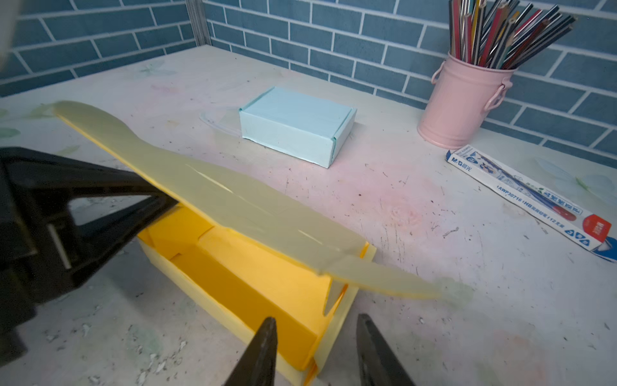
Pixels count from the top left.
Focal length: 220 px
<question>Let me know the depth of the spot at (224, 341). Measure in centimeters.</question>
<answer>16.9 cm</answer>
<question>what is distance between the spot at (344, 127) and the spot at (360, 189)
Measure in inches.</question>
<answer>3.6 in</answer>
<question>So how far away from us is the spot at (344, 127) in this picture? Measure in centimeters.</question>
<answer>31.6 cm</answer>
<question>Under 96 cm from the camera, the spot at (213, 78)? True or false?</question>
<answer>True</answer>
